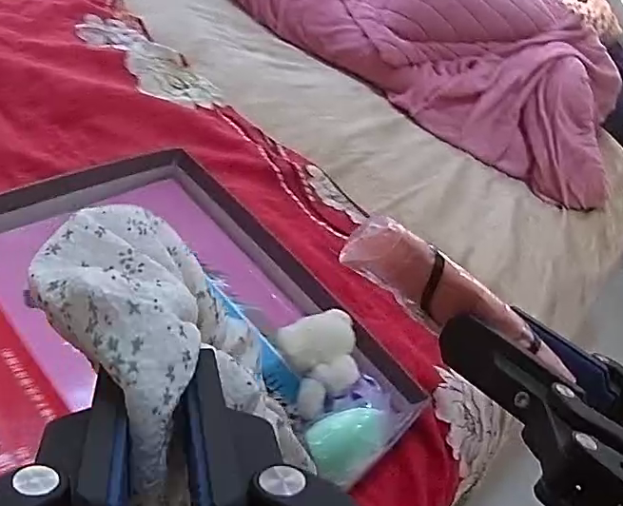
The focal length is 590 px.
> For my depth test, please say which of the tray seen at [64, 191] and the point at [363, 242] is the farther object.
[a] the tray seen at [64, 191]
[b] the point at [363, 242]
[a] the tray seen at [64, 191]
> For my depth test, please say which of the point at [204, 214] and the point at [88, 457] is the farther object.
[a] the point at [88, 457]
[b] the point at [204, 214]
[b] the point at [204, 214]
> For my depth test, please say which of the point at [430, 109] and the point at [5, 358] is the farther object.
[a] the point at [430, 109]
[b] the point at [5, 358]
[a] the point at [430, 109]
> For my depth test, please say which of the point at [201, 346] and the point at [416, 443] is the farther object.
[a] the point at [416, 443]
[b] the point at [201, 346]
[a] the point at [416, 443]
> Using depth, how far is the tray seen at [64, 191] from the point at [5, 358]?
[a] 0.208 meters
[b] 0.380 meters
[a] 0.208 meters
